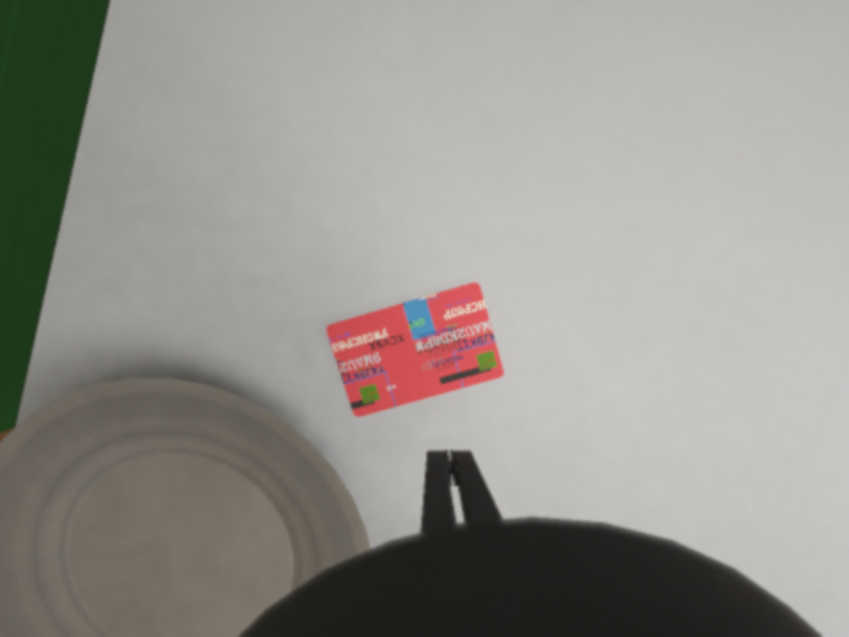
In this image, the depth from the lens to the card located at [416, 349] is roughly 23.2 cm.
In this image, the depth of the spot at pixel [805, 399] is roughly 23.4 cm.
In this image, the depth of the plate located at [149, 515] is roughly 24.3 cm.
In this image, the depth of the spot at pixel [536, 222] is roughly 22.3 cm.
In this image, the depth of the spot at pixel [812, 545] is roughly 24.5 cm.
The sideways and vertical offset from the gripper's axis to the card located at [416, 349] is 1.0 cm left and 1.7 cm up.
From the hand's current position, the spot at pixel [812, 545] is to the right.
